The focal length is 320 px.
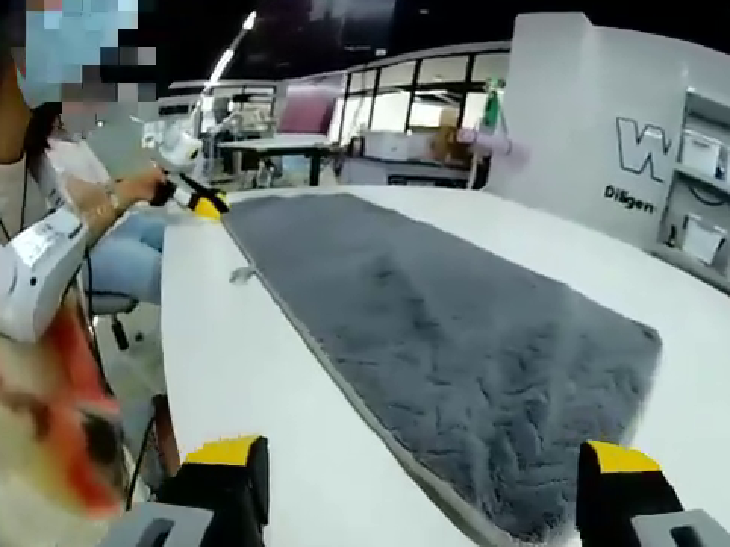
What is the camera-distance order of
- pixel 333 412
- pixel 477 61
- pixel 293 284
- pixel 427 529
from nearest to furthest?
pixel 427 529, pixel 333 412, pixel 293 284, pixel 477 61

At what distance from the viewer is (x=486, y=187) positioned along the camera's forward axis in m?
2.892

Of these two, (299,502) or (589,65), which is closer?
(299,502)

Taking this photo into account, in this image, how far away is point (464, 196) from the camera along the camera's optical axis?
1089mm

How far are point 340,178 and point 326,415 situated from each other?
287.7cm

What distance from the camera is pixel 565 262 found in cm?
47.9

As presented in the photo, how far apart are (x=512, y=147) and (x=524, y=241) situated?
99.56 inches

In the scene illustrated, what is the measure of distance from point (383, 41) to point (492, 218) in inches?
23.79

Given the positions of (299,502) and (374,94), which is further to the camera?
(374,94)

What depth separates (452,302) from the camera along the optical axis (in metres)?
0.287

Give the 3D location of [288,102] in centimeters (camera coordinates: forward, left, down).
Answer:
(107.0, 31.0, -64.5)

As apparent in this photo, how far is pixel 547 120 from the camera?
2294mm

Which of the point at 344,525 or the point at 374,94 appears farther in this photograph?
the point at 374,94

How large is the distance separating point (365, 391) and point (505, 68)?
4.209m

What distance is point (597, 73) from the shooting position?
180.5 centimetres

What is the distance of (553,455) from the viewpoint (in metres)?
0.127

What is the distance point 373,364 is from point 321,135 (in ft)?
2.945

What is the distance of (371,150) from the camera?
8.413 ft

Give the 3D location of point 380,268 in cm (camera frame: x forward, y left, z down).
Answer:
(35.0, -1.7, -0.5)

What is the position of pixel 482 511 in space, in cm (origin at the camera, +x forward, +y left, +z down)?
(10.6, -4.8, 10.5)

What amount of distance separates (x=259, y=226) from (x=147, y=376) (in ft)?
3.799

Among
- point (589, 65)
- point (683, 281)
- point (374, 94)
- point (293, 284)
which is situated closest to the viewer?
point (293, 284)

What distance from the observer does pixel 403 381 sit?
18.9 centimetres
